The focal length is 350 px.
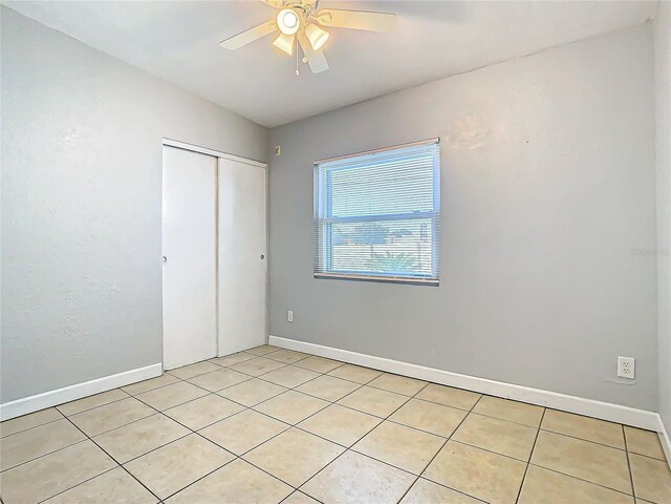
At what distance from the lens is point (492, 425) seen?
6.91 ft

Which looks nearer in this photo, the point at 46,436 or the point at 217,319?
the point at 46,436

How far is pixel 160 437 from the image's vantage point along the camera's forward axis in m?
1.98

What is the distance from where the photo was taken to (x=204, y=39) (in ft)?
7.97

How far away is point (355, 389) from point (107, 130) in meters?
2.76

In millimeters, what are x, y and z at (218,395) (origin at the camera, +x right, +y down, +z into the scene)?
(-865, 1059, 2580)

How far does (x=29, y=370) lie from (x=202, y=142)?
7.37ft

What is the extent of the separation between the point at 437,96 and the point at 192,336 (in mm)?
3069

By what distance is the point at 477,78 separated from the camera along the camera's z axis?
261cm

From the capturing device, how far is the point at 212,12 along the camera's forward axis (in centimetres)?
215

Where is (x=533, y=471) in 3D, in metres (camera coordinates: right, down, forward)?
(0.94, 1.05, 1.66)

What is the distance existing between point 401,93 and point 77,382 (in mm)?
3380

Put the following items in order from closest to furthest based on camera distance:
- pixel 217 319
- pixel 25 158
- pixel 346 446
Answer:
pixel 346 446 < pixel 25 158 < pixel 217 319

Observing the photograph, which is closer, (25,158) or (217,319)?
(25,158)

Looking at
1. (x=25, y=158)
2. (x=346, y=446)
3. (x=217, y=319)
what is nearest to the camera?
(x=346, y=446)

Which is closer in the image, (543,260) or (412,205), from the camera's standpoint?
(543,260)

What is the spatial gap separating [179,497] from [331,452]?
2.40 ft

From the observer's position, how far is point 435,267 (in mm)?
2836

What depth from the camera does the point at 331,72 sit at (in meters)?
2.77

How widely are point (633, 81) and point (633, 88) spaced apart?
44 mm

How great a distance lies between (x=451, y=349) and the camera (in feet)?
9.00

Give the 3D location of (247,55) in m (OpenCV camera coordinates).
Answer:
(-0.65, -1.47, 2.61)

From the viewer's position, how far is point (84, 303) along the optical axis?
2562 mm
